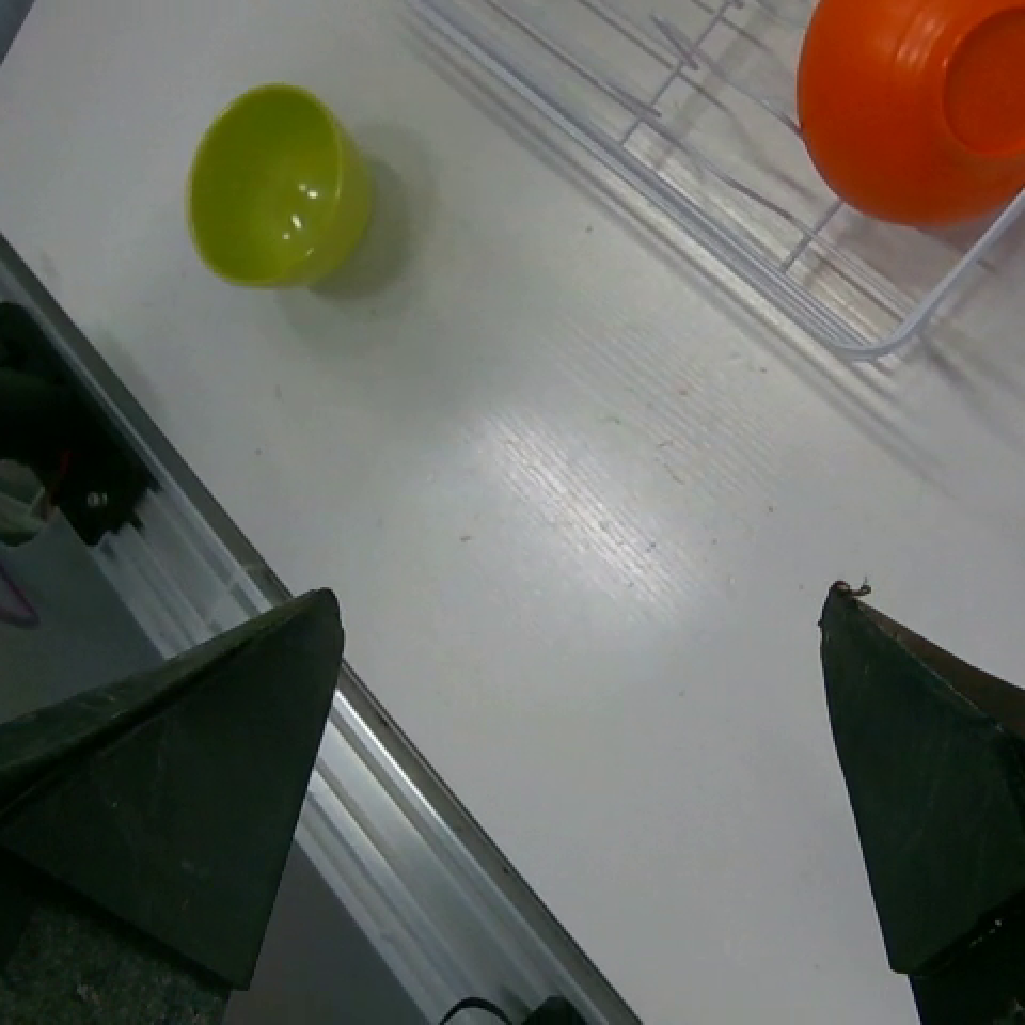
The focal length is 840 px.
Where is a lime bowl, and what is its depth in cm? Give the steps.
Position in the image: (278, 186)
Edge pixels: (209, 128), (342, 261)
Apparent size = √((342 − 209)² + (261 − 128)²) = 188 px
Real size ≈ 11.1 cm
Depth = focal length × real size ÷ apparent size = 840 × 11.1 ÷ 188 = 49.6 cm
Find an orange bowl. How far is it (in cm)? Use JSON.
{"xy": [934, 101], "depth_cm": 27.8}
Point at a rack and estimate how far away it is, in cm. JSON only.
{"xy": [671, 90], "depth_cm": 43.0}
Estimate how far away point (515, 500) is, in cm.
45.8
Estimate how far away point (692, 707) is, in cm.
41.7
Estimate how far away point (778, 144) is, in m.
0.408
